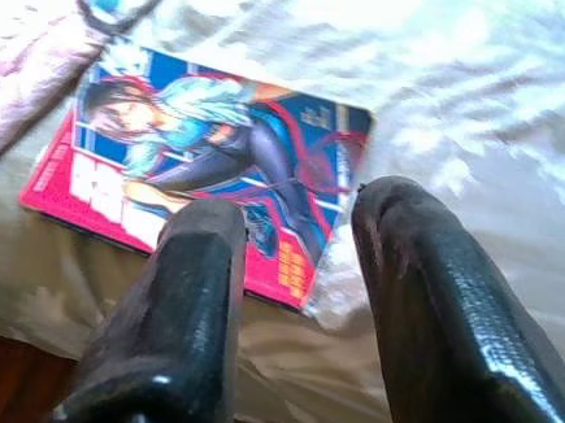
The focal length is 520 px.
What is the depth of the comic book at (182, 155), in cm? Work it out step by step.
Physical size ≈ 20.7 cm
Opposite edges: (70, 114), (339, 213)
Size in the image = √((339 − 70)² + (213 − 114)²) = 287 px
Distance = focal length × physical size / size in the image = 520 × 20.7 / 287 = 37.5 cm
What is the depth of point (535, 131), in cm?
37.7
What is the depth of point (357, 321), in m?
0.330
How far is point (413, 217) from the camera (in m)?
0.077
